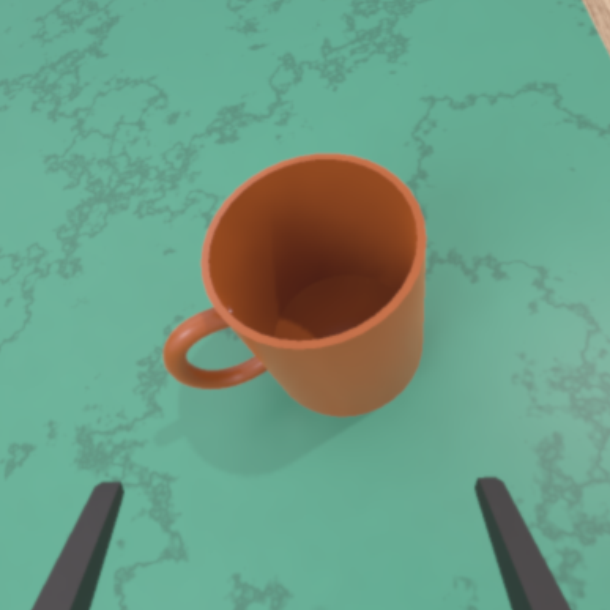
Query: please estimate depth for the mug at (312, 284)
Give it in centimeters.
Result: 28.6 cm
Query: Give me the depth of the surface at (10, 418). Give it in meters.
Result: 0.293 m
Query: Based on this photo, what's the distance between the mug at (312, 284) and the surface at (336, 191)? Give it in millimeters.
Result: 80 mm
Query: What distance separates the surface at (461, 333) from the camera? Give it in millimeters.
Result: 258 mm
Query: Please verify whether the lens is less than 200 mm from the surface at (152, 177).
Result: no
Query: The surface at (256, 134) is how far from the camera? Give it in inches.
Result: 14.0 in
